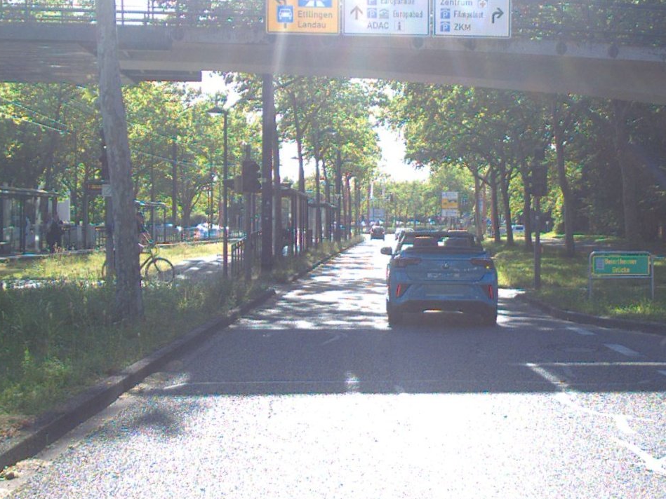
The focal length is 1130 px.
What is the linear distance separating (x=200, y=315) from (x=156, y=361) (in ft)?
16.3

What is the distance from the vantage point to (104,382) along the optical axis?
33.2 ft

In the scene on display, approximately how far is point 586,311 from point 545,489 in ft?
41.8

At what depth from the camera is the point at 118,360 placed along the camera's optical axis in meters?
11.3

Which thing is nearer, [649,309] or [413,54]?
[649,309]

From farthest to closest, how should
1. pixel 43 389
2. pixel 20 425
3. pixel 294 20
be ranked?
pixel 294 20
pixel 43 389
pixel 20 425

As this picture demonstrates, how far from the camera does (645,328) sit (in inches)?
675

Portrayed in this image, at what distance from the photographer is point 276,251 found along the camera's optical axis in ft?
128

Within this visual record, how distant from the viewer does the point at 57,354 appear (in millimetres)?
12015

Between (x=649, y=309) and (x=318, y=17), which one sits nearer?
(x=649, y=309)

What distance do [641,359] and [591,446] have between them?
5.54 meters

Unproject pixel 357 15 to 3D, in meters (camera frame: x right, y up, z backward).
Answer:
(0.56, 5.06, -25.55)

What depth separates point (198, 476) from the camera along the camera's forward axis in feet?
23.1

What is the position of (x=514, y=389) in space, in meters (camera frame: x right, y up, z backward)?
(1.69, -1.24, -10.55)

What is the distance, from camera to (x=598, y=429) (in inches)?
335

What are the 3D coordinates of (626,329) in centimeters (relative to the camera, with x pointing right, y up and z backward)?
(448, -116, -1715)

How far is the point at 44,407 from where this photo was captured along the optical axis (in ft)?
27.8

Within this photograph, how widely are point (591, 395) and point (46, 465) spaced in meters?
5.03

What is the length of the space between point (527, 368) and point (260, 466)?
5403 millimetres

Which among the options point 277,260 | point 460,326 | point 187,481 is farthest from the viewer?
point 277,260

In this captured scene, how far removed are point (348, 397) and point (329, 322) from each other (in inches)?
321

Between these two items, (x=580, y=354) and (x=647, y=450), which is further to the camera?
(x=580, y=354)

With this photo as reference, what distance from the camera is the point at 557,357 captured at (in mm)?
13138
